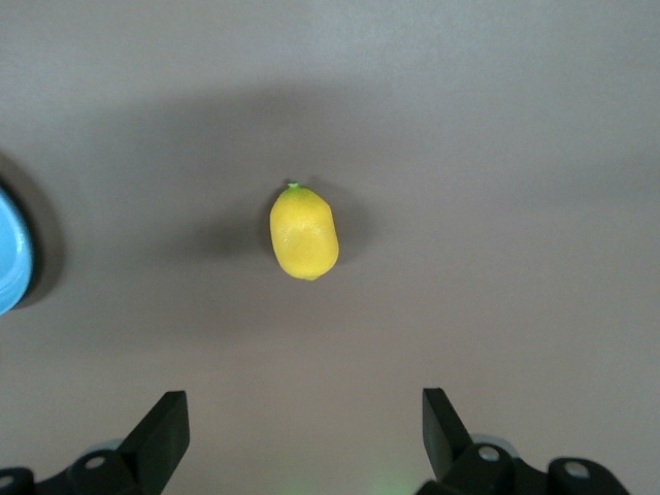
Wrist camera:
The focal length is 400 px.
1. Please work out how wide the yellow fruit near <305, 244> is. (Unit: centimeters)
6 centimeters
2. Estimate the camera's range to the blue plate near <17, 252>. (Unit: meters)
0.40 meters
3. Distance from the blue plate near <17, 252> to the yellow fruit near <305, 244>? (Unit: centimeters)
30 centimeters
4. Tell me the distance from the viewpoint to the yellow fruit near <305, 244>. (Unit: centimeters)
35 centimeters
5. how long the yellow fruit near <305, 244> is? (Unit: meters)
0.09 meters
